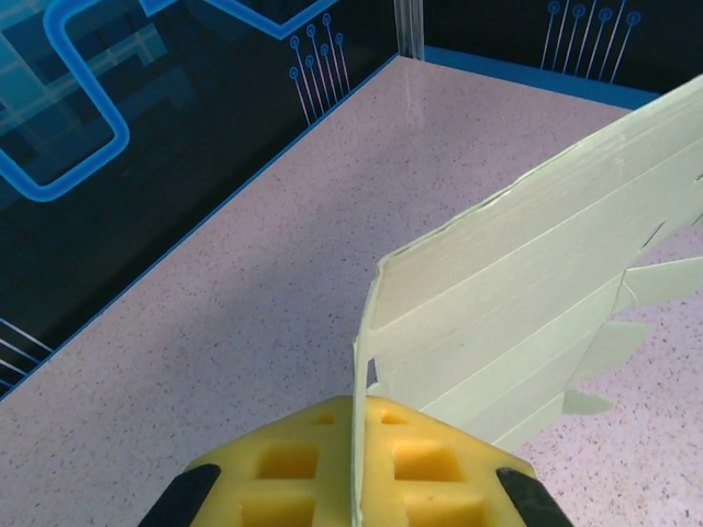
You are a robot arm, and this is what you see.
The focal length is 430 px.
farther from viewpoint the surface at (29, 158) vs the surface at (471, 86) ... The surface at (471, 86).
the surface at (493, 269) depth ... 0.114 meters.
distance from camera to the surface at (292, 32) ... 0.621 meters.
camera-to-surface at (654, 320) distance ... 0.418 meters.
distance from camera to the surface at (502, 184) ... 0.561 meters.
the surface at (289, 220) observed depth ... 0.587 meters.
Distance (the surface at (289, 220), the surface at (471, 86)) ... 0.386 meters.
